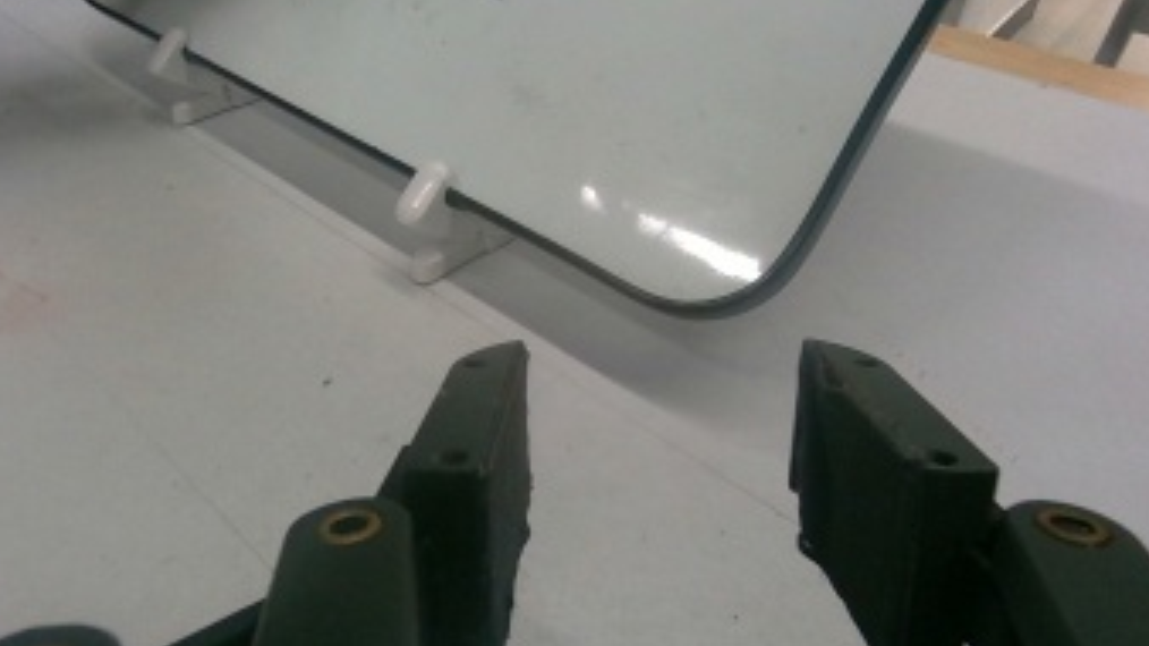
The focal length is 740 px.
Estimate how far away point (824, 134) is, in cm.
18.6
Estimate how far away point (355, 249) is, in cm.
26.3
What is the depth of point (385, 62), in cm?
25.7
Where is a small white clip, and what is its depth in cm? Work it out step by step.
Position in the image: (464, 236)
Edges: (415, 170), (465, 263)
Size in the image = √((465 - 415)² + (263 - 170)²) = 106 px
Real size ≈ 3.6 cm
Distance from the camera = focal length · real size / size in the image = 740 · 3.6 / 106 = 25.1 cm
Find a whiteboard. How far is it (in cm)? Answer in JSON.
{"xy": [640, 93], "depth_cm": 21.1}
